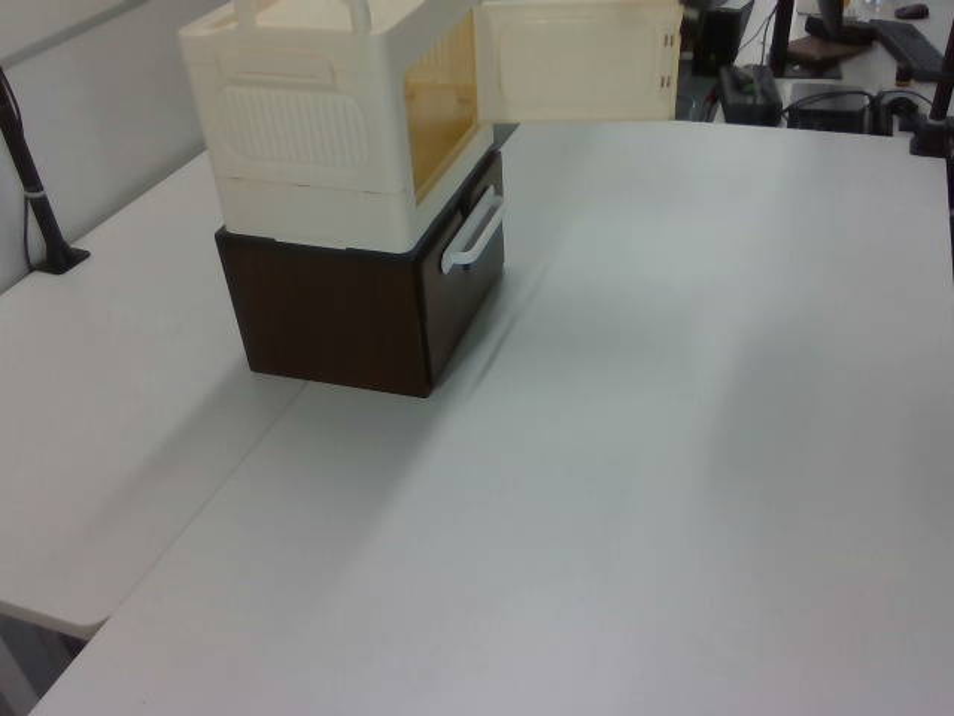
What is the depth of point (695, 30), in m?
1.05
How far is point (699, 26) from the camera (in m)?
1.05
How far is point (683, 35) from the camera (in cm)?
106.5
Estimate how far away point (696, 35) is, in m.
1.06
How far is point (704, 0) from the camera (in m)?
1.02
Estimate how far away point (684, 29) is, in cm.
105.3
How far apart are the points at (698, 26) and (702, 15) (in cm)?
1.2
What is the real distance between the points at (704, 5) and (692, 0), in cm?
2.1
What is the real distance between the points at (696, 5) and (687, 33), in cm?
4.8
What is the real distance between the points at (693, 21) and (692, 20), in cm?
0.2
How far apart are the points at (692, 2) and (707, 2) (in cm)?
2.9
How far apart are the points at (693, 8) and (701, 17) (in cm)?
1.7
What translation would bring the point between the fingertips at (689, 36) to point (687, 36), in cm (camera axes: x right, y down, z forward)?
-0.3, 0.2, -0.6
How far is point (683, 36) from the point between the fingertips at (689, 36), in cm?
0.9
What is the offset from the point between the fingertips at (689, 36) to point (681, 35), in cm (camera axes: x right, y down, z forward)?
-1.0, 0.0, -0.4
